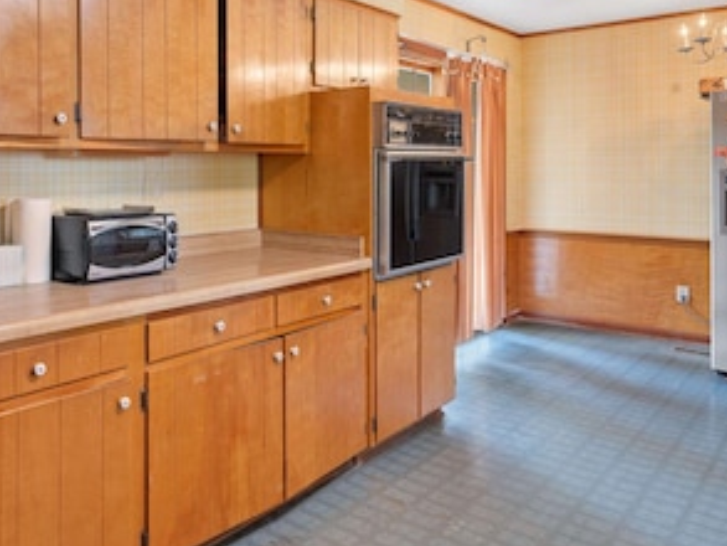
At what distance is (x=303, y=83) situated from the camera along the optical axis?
311 centimetres

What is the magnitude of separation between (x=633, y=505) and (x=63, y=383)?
2.38 meters

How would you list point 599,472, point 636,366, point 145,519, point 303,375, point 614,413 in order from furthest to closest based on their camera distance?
point 636,366, point 614,413, point 599,472, point 303,375, point 145,519

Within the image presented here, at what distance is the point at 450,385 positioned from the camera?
393 centimetres

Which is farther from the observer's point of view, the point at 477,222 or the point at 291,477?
the point at 477,222

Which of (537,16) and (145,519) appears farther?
(537,16)

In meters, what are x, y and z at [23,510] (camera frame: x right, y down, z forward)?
(-0.89, 0.62, 1.70)

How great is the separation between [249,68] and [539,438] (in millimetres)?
2357

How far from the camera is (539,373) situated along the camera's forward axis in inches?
193

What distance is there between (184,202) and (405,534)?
5.22 feet

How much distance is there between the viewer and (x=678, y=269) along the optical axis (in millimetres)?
5824

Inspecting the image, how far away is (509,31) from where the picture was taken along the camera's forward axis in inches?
235

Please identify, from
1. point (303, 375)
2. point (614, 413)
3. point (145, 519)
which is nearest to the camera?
point (145, 519)

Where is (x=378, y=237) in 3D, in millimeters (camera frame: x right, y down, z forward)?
(44, -175, 3108)

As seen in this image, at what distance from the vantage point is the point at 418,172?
3.27m

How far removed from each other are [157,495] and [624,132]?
499cm

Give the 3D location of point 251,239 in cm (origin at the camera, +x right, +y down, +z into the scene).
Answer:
(-57, -17, 332)

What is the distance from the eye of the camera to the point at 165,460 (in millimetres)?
2137

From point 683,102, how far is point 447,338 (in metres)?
3.13

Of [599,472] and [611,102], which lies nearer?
[599,472]

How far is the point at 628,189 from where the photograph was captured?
5939mm

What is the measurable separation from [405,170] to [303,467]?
1373mm

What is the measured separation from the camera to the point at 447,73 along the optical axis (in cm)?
503
